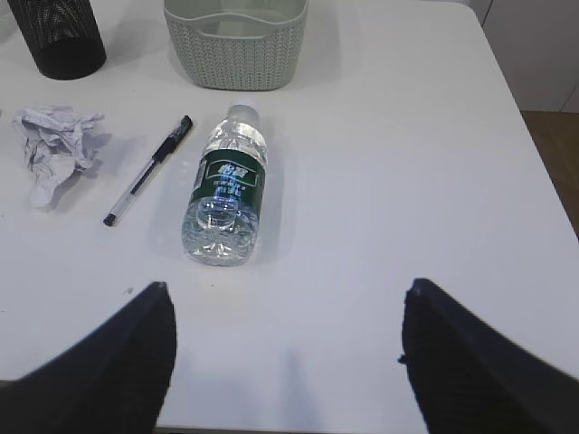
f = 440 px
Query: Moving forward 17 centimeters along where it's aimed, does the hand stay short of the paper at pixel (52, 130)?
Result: yes
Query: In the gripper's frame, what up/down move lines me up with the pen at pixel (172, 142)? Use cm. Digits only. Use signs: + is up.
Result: -6.0
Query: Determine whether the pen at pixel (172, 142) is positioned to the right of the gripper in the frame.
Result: no
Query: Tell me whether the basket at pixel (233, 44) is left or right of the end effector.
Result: left
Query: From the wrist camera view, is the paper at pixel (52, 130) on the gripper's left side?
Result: yes
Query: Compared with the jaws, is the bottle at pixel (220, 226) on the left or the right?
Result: left
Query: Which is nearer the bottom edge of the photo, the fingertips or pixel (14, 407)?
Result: pixel (14, 407)
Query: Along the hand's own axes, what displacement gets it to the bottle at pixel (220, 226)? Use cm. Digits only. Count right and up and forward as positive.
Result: (-4.7, -8.4, 19.9)
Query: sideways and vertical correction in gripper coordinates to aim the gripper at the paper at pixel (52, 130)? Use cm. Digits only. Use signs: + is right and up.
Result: (-20.4, -3.5)
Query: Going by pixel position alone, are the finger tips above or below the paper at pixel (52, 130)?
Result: below
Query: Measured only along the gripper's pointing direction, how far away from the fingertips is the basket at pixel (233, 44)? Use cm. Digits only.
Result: 38.5
